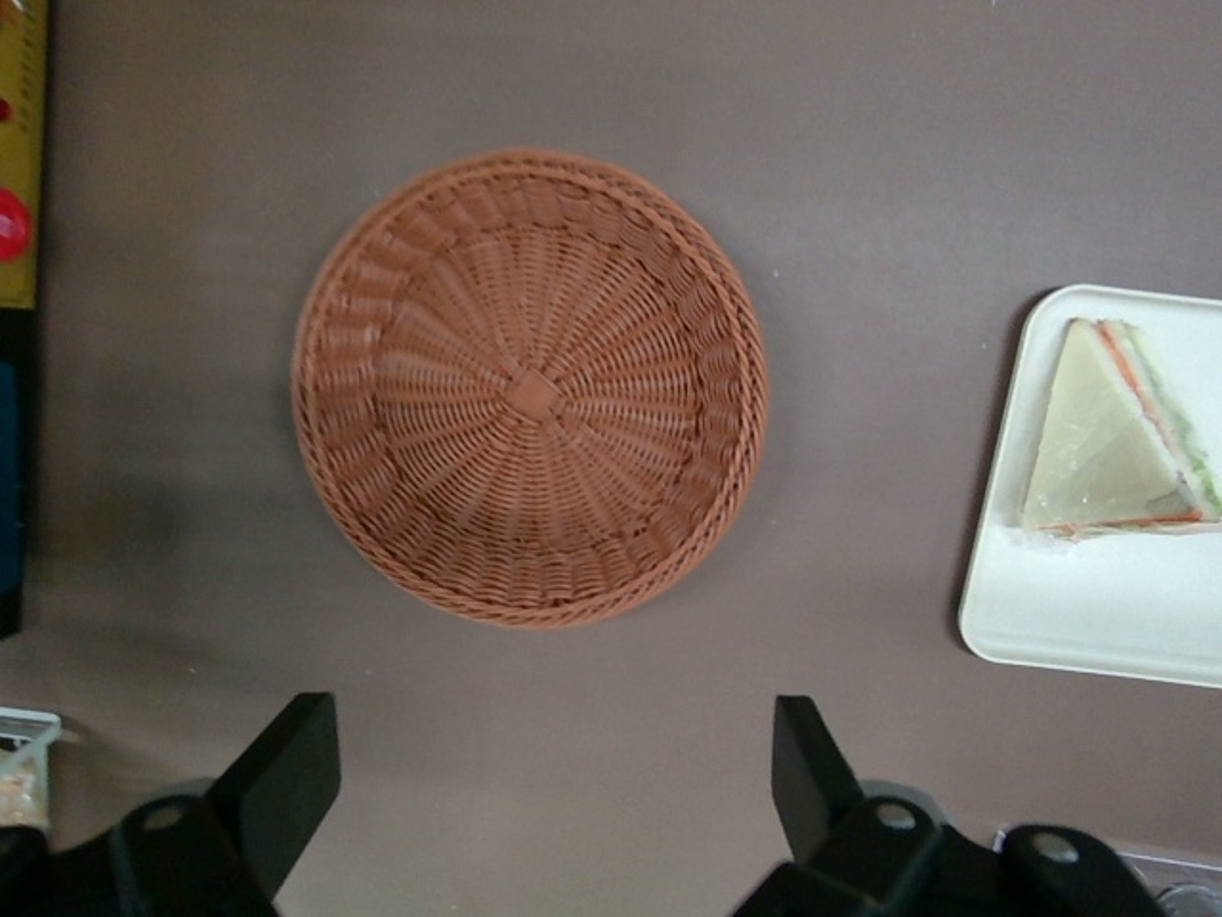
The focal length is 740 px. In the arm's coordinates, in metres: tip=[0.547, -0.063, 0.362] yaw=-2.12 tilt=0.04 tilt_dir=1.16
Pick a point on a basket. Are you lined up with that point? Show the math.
Basket: pixel (531, 390)
Spot straight below the gripper: (613, 458)
Offset right in the picture ~ -0.053 m
Offset up in the picture ~ 0.047 m
Picture right, in the arm's axes = (cos(yaw), sin(yaw)) = (cos(-2.12), sin(-2.12)) = (-0.522, -0.853)
Picture up, in the arm's axes = (-sin(yaw), cos(yaw)) = (0.853, -0.522)
Move = offset right * picture right + offset up * picture up = -0.053 * (-0.522, -0.853) + 0.047 * (0.853, -0.522) = (0.068, 0.021) m
Target = tip + move = (0.547, -0.063) + (0.068, 0.021) = (0.615, -0.042) m
Length of the move = sqrt(0.068**2 + 0.021**2) = 0.071 m
Lined up (within 0.02 m)? 0.071 >= 0.02, so no
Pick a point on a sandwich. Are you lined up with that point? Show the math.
Sandwich: pixel (1121, 467)
Spot straight below the gripper: (613, 458)
Offset right in the picture ~ 0.310 m
Offset up in the picture ~ 0.002 m
Picture right, in the arm's axes = (cos(yaw), sin(yaw)) = (cos(-2.12), sin(-2.12)) = (-0.522, -0.853)
Picture up, in the arm's axes = (-sin(yaw), cos(yaw)) = (0.853, -0.522)
Move = offset right * picture right + offset up * picture up = 0.310 * (-0.522, -0.853) + 0.002 * (0.853, -0.522) = (-0.160, -0.265) m
Target = tip + move = (0.547, -0.063) + (-0.160, -0.265) = (0.387, -0.328) m
Length of the move = sqrt((-0.160)**2 + (-0.265)**2) = 0.310 m
Lined up (within 0.02 m)? 0.310 >= 0.02, so no
